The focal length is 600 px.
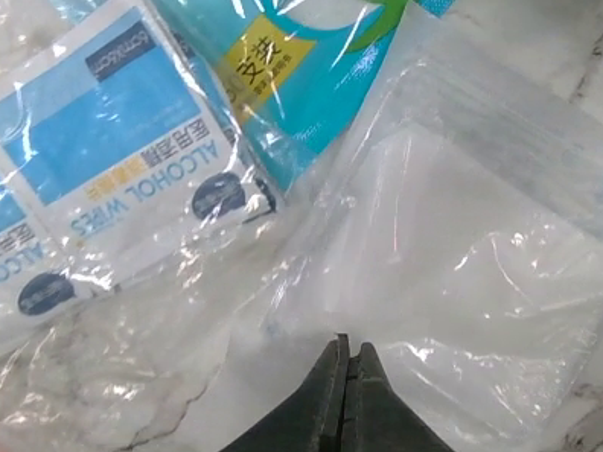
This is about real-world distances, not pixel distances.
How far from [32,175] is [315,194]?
0.210 ft

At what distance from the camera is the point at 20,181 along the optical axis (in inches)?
5.59

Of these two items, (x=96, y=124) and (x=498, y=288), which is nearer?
(x=96, y=124)

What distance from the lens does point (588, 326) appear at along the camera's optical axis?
0.163m

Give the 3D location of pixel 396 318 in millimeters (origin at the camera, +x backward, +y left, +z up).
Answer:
(-160, -26, -25)

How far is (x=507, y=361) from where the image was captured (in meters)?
0.164

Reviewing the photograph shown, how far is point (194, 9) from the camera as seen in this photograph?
13.6 centimetres

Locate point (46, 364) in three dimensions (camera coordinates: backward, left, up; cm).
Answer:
(-16.4, 6.7, -3.7)

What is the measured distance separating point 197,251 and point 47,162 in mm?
37

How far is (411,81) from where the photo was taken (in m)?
0.148

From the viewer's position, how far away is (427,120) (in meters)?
0.150

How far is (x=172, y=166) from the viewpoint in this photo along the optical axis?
136 mm

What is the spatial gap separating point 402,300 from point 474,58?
65mm

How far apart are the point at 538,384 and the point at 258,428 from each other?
0.356 ft

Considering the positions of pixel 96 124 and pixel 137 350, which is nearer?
pixel 96 124

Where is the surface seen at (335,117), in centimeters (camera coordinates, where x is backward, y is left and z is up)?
(-14.7, -0.9, 2.6)

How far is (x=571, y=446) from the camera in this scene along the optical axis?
0.175 meters

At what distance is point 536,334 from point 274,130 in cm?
9.2

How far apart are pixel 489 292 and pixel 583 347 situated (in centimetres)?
3.6

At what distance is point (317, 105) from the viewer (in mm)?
146
